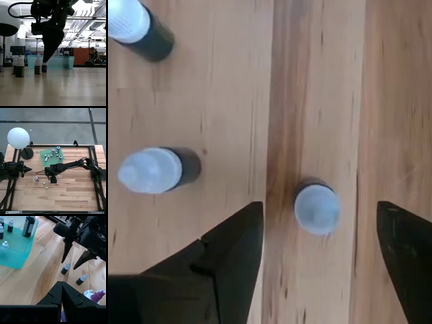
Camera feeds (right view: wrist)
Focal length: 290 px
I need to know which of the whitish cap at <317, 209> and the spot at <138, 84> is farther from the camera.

The spot at <138, 84>

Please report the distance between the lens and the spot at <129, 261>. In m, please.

0.148 meters

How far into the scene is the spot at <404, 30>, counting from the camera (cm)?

13.6 centimeters

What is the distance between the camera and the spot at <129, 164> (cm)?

10.3 centimeters

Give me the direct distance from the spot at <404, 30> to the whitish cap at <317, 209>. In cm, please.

9.8 centimeters

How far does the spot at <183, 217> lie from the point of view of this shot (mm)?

146 millimeters

